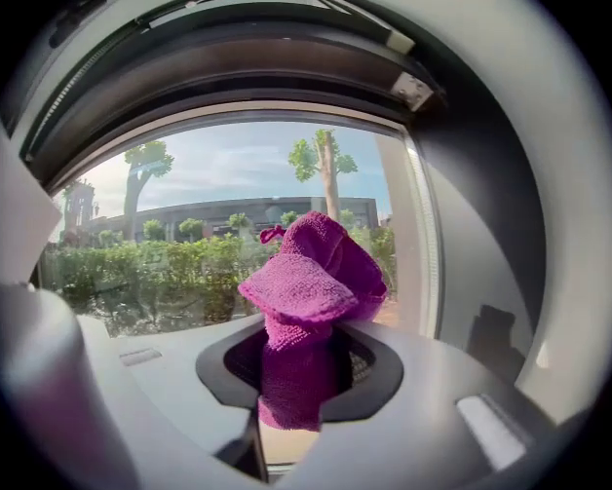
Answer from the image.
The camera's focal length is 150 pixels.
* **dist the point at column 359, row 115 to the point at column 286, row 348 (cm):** 23.6
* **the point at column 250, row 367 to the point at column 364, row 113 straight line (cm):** 26.2
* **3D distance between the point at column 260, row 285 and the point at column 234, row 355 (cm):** 3.6
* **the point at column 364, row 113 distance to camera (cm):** 13.7
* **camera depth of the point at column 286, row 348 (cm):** 5.9
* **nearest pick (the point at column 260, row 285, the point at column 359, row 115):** point at column 260, row 285
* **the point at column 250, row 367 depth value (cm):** 6.3
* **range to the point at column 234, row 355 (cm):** 5.3
